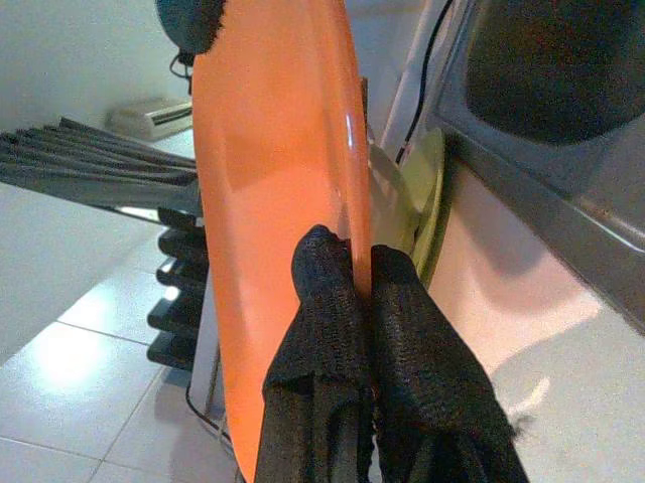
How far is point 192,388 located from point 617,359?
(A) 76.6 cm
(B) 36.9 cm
A

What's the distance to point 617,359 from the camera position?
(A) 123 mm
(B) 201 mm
A

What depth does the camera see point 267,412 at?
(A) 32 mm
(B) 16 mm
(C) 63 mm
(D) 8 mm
C

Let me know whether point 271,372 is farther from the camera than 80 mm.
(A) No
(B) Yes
A

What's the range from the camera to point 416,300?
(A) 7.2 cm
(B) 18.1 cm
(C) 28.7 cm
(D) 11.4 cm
A

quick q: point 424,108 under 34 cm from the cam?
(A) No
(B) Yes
A

